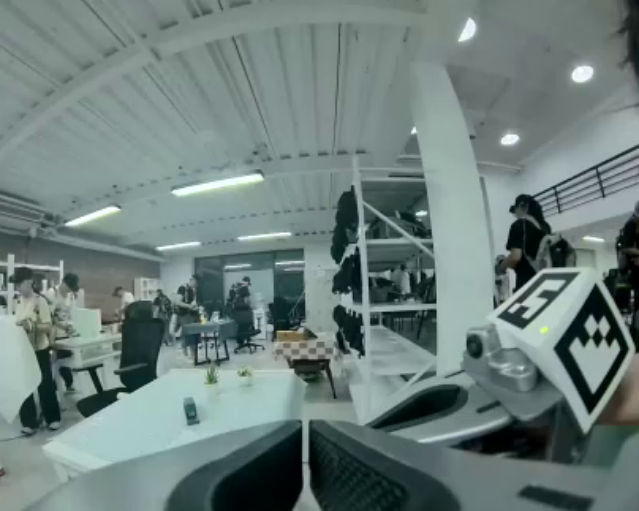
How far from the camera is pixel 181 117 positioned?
6.808 ft

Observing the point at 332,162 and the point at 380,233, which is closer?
the point at 380,233

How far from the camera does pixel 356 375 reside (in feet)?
7.921

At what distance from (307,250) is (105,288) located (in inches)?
174.36

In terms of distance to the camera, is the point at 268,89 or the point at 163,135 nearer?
the point at 268,89

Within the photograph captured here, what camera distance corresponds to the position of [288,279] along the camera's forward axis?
475.7cm

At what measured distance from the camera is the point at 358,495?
5.6cm

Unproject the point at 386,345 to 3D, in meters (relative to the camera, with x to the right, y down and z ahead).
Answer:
(0.634, 0.816, 2.065)

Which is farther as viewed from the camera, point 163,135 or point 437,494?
point 163,135

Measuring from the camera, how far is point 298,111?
7.616ft

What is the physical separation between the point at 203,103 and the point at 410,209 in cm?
213.1

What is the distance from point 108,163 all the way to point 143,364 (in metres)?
2.705

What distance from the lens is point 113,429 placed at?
408 mm

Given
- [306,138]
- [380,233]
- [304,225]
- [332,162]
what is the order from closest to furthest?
[380,233] < [306,138] < [332,162] < [304,225]

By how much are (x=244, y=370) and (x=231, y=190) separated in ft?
11.422

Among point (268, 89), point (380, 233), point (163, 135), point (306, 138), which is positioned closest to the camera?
point (380, 233)

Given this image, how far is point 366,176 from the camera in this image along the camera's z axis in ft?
5.335

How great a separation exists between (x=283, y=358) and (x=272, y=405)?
70.70 inches

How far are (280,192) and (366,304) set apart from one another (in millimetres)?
3110

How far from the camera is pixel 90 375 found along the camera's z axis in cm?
118.3

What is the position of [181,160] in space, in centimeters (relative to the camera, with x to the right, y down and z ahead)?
(-173.9, -128.5, 277.2)

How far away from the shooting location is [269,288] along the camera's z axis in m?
4.670

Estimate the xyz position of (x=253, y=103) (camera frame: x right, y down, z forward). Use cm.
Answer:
(-59.6, -147.9, 212.2)
